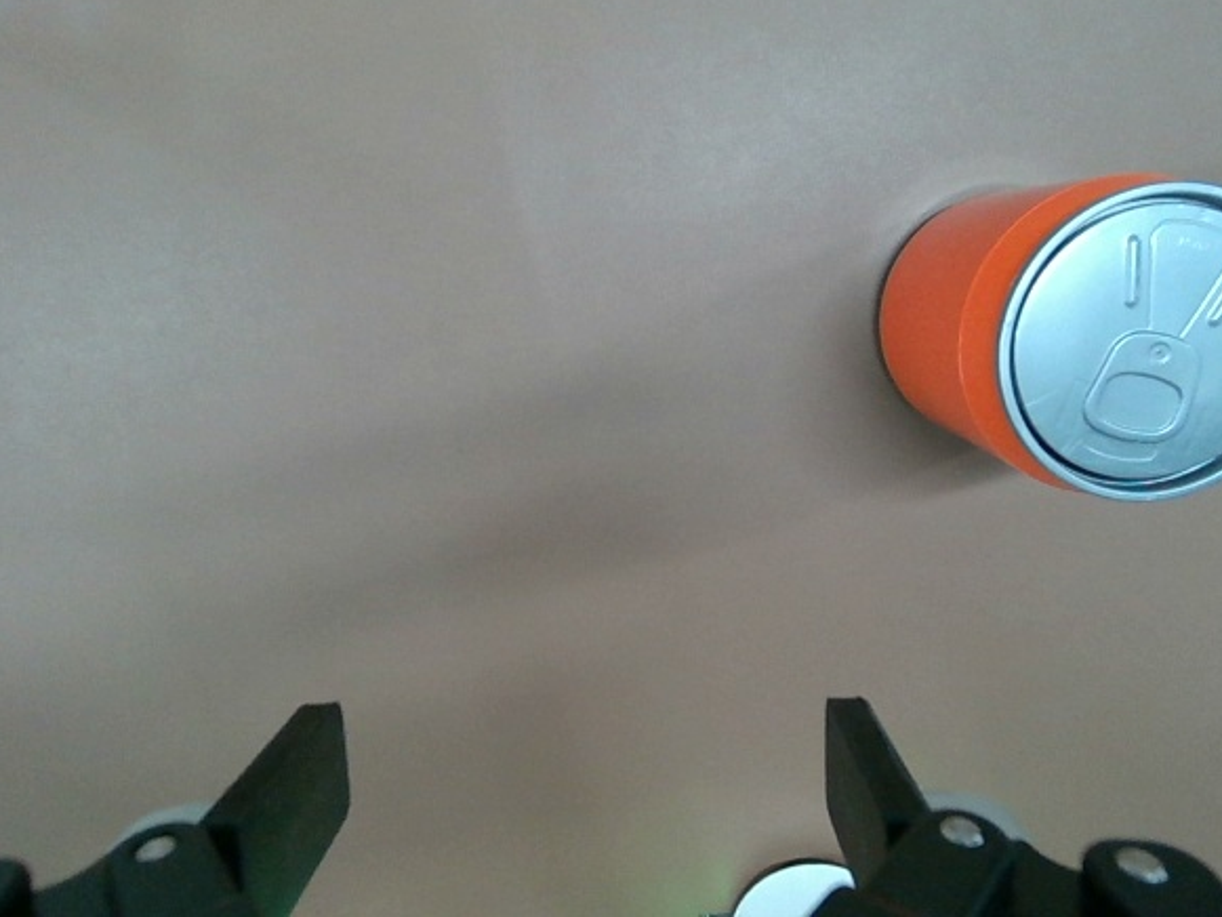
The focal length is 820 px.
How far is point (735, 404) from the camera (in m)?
0.63
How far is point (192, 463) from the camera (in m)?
0.65
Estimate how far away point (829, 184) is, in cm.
59.7
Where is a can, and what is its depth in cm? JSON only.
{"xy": [1101, 329], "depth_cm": 41.3}
